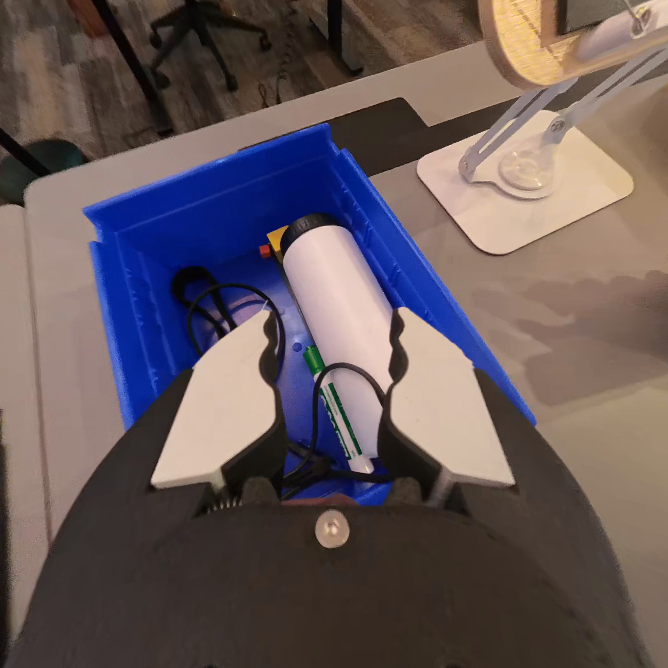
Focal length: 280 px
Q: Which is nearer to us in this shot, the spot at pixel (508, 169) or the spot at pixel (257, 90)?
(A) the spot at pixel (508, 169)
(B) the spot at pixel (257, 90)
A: A
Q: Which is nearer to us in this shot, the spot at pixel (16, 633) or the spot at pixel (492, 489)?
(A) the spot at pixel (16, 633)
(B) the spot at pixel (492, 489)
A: B
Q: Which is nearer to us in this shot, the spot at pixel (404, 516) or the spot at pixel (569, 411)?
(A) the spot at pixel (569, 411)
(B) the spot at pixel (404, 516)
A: B
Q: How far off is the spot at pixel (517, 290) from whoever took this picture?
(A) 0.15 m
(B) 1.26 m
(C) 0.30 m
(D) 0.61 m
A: C
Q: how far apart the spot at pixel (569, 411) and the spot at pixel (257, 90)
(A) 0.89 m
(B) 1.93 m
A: B
